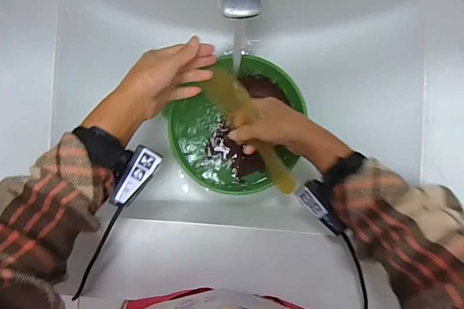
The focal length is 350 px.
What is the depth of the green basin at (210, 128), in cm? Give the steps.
Opposite edges: (182, 169), (300, 92)
True span: about 20.8 cm
Span in pixels = sqrt((300 - 182)^2 + (169 - 92)^2) = 141 px
Distance from the camera = focal length * true span / span in pixels = 350 * 20.8 / 141 = 51.6 cm
